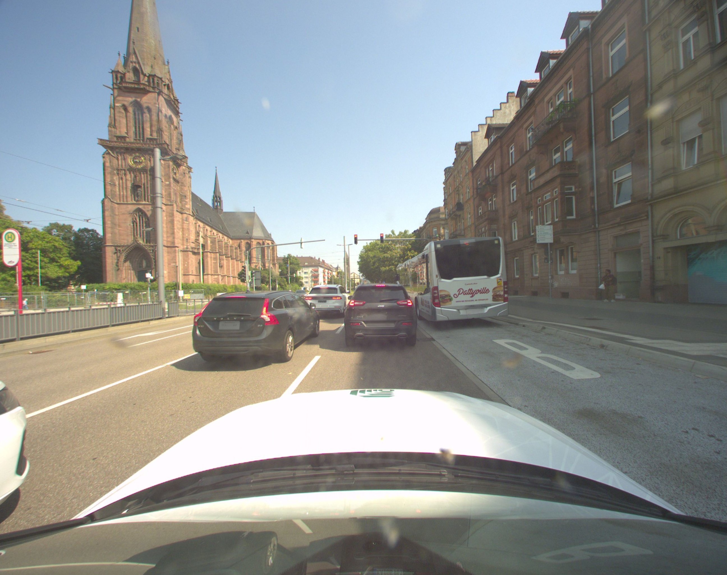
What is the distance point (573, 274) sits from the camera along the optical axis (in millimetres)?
17897

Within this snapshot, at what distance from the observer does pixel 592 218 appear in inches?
636

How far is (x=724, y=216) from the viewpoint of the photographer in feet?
34.4

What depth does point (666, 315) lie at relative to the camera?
9.28m

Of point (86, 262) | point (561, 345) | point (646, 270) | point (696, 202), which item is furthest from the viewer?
point (86, 262)

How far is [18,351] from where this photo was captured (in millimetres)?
7855

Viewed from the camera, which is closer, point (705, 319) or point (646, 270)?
point (705, 319)

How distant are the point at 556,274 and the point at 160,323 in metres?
24.7

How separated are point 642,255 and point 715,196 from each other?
11.6 feet

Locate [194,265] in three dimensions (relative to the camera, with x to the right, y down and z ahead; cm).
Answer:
(-4369, -502, 6838)

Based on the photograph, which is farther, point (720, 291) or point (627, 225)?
point (627, 225)

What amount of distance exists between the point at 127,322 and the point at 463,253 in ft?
46.9

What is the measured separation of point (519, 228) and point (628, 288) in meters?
10.8

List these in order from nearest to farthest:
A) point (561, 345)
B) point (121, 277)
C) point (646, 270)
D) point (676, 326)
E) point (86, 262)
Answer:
point (561, 345) < point (676, 326) < point (646, 270) < point (121, 277) < point (86, 262)

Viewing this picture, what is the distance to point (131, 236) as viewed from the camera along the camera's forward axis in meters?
57.7

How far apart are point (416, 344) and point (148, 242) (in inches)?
2843

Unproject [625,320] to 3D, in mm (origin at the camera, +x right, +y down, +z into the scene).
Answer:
(8377, 1112, 8876)

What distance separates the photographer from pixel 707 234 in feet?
35.5

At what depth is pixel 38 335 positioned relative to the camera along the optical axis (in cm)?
881

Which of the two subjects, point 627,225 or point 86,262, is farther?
point 86,262

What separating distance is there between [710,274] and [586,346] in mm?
11401

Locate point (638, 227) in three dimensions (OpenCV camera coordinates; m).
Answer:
(13.52, -2.90, 13.64)

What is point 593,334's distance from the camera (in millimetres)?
6215
